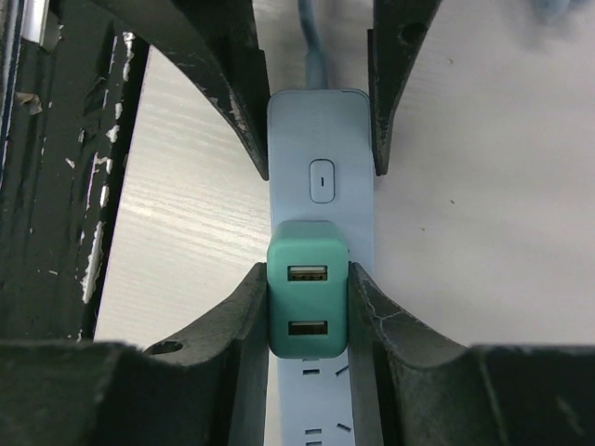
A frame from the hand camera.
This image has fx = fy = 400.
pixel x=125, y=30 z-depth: 21.0 centimetres
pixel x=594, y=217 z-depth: 19.9 centimetres
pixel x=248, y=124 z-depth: 15.8 centimetres
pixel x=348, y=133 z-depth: 16.4 centimetres
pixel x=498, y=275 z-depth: 20.7 centimetres
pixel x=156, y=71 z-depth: 21.1 centimetres
